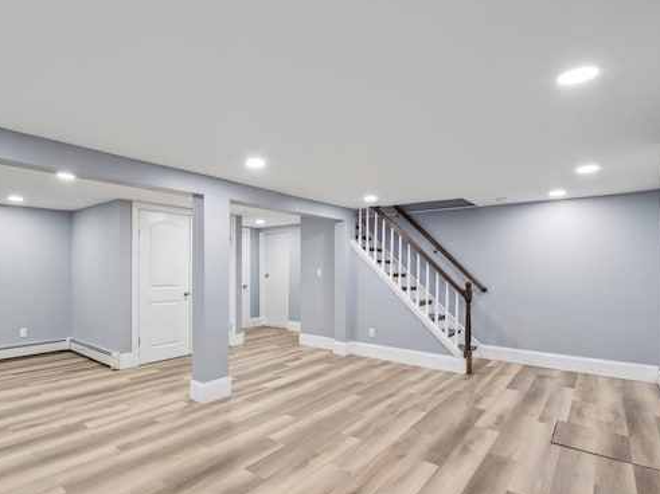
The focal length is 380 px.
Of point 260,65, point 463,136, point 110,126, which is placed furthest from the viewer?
point 463,136

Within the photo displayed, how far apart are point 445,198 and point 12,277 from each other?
6236mm

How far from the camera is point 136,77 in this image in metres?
1.85

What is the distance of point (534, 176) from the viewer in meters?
4.07

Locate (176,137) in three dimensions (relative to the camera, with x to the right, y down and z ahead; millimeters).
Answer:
(-1088, -766, 2668)

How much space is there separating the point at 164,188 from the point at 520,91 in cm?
276

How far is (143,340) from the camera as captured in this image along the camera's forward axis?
4992 mm

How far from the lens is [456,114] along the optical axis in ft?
8.06

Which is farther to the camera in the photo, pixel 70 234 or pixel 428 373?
pixel 70 234

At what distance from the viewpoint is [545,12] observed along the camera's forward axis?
60.2 inches

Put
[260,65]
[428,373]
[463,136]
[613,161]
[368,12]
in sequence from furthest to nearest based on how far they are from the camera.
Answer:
1. [428,373]
2. [613,161]
3. [463,136]
4. [260,65]
5. [368,12]

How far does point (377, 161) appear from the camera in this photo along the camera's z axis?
3.46 meters

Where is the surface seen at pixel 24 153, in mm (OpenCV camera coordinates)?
(-2051, -626, 2432)

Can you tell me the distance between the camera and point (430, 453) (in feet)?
9.07

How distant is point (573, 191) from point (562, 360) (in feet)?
7.14

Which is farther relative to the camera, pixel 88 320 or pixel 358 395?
pixel 88 320

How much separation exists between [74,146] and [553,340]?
5.85 meters

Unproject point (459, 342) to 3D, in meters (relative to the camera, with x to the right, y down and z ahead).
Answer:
(1.77, 1.36, 5.49)

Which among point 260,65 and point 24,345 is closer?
point 260,65

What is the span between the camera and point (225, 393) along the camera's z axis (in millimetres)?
3744

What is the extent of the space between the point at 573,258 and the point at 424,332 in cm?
211

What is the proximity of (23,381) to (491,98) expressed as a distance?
5363 millimetres

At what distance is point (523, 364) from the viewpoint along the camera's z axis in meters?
5.46
